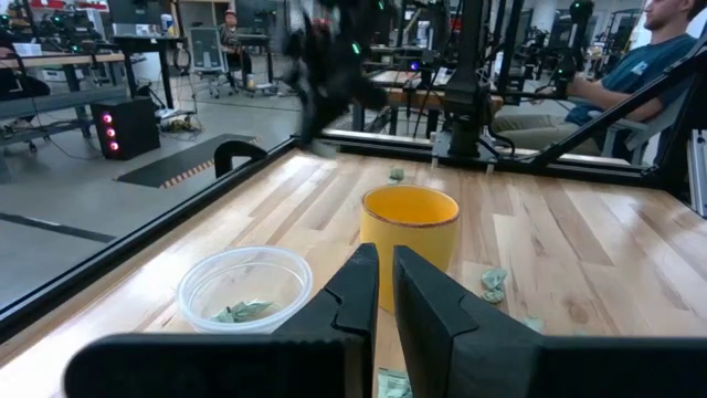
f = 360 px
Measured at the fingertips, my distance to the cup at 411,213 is 9.6 in.
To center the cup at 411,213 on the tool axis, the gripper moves 1.7 in right and 2.9 in down.
